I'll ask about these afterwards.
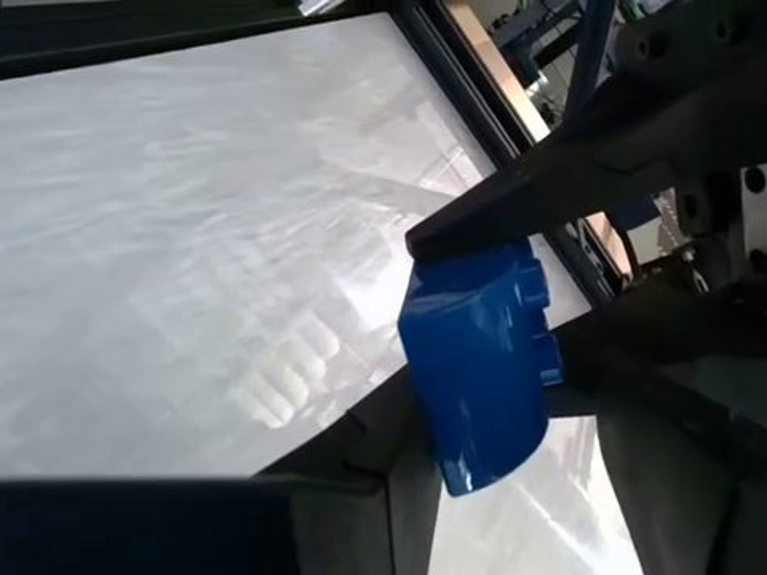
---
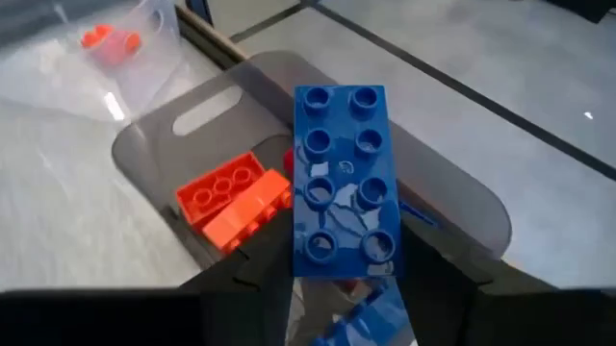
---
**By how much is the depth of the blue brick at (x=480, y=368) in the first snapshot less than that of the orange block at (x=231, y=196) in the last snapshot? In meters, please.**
0.127 metres

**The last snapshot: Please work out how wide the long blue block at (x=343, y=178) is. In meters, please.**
0.031 metres

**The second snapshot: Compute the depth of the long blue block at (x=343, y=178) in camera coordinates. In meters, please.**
0.095 metres

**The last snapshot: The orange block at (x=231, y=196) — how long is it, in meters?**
0.065 metres

